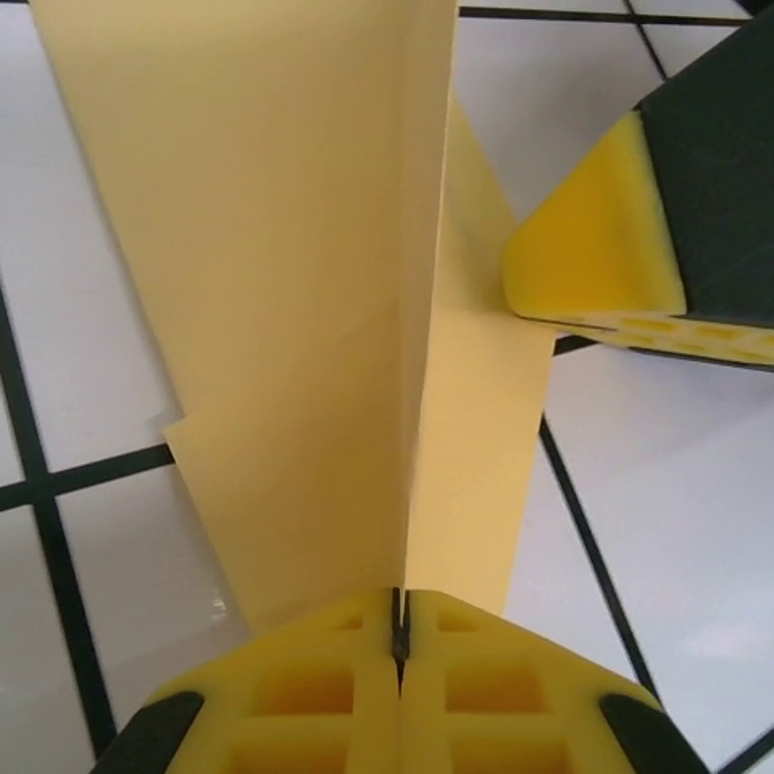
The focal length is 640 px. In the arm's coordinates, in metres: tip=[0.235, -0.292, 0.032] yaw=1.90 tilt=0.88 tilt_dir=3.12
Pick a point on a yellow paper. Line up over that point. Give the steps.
Yellow paper: at (263, 136)
Going straight down, the gripper lands at: (347, 623)
Gap right in the picture ~ -0.023 m
Gap up in the picture ~ 0.101 m
Picture right, in the arm's axes = (cos(yaw), sin(yaw)) = (cos(1.90), sin(1.90)) = (-0.323, 0.946)
Picture up, in the arm's axes = (-sin(yaw), cos(yaw)) = (-0.946, -0.323)
Move = gap right * picture right + gap up * picture up = -0.023 * (-0.323, 0.946) + 0.101 * (-0.946, -0.323) = (-0.088, -0.054) m
New position = tip + move = (0.235, -0.292) + (-0.088, -0.054) = (0.147, -0.346) m
Distance to move = sqrt((-0.088)**2 + (-0.054)**2) = 0.103 m
Already lined up (within 0.02 m)? 0.103 >= 0.02, so no
